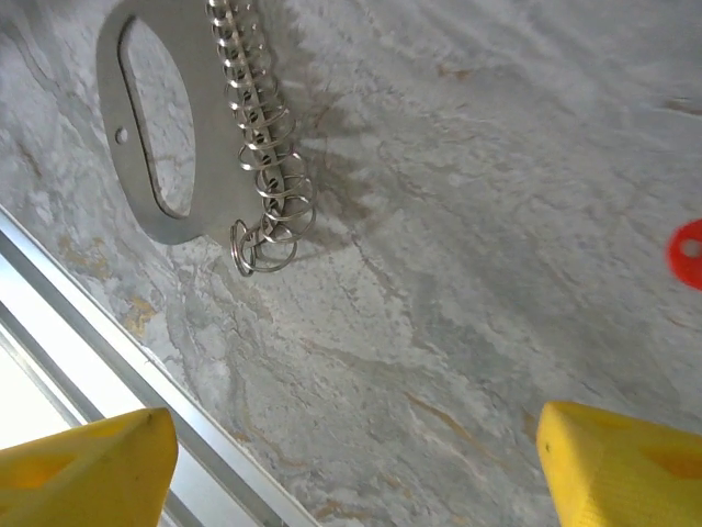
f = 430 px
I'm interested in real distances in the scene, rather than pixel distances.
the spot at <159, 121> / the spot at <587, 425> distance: 8 inches
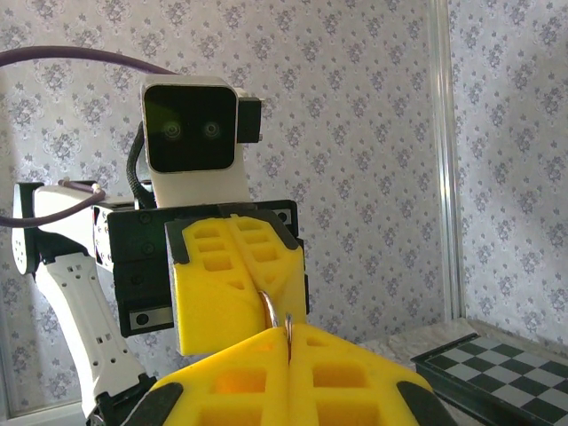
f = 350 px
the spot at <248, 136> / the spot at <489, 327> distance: 34 inches
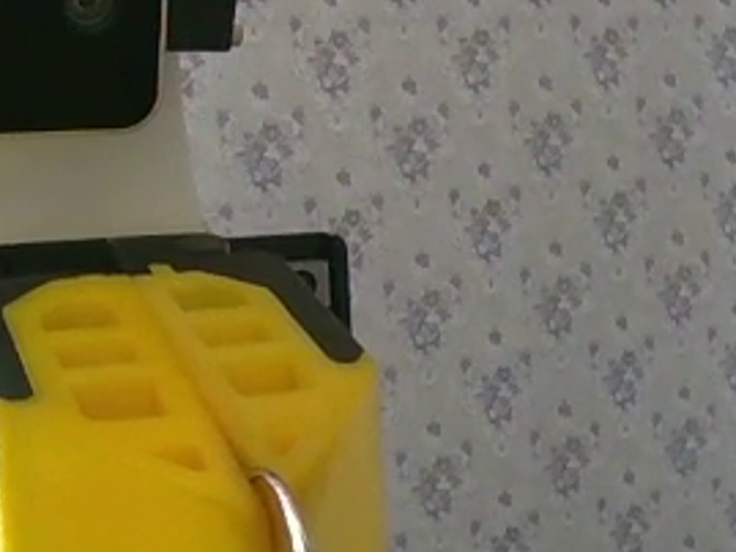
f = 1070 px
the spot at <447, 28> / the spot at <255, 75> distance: 6 inches
